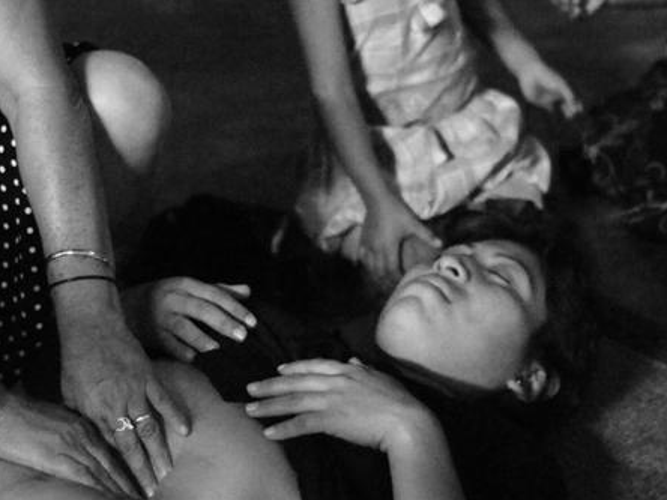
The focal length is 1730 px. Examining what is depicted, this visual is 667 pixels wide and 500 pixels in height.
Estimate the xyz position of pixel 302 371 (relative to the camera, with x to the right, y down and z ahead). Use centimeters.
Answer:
(-3, 13, 184)

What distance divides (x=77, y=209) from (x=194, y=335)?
20 centimetres

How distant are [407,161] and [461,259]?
1.85 ft

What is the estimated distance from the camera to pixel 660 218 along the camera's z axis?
267cm

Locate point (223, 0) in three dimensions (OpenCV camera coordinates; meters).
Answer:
(-0.23, -0.52, 3.61)

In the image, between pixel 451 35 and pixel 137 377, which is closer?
pixel 137 377

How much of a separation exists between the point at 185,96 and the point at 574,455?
123cm

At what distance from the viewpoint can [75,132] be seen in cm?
202

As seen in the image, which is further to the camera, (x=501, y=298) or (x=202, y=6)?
(x=202, y=6)

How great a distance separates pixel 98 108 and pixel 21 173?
0.59 ft

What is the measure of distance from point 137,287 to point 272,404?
0.33 meters

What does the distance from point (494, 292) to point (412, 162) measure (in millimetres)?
618

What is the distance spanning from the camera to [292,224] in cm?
261

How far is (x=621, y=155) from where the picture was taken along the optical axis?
2785 mm

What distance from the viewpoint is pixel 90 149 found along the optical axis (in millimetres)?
2037

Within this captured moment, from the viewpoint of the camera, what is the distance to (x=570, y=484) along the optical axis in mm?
2205

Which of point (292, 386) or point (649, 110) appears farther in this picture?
point (649, 110)

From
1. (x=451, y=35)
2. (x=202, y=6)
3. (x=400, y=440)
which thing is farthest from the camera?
(x=202, y=6)

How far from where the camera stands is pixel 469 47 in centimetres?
266

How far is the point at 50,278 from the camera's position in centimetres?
197

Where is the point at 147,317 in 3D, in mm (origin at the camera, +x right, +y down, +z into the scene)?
(-219, 80, 2037)

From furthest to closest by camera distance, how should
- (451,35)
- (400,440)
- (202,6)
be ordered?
(202,6), (451,35), (400,440)

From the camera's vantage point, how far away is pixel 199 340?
1.99 meters
